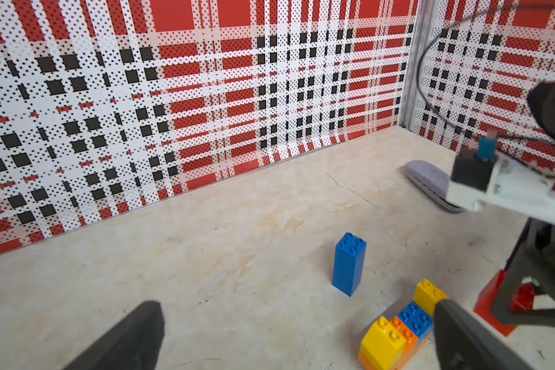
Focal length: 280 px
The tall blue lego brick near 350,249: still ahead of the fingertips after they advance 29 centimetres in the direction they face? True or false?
false
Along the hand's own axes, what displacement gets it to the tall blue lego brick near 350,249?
Shift 0.075 metres right, 0.188 metres down and 0.221 metres forward.
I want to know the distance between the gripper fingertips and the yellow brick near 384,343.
Close to 0.256 metres.
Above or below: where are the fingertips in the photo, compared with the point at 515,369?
In the photo, the fingertips are above the point at 515,369.
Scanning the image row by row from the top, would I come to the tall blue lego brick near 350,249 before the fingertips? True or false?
True.
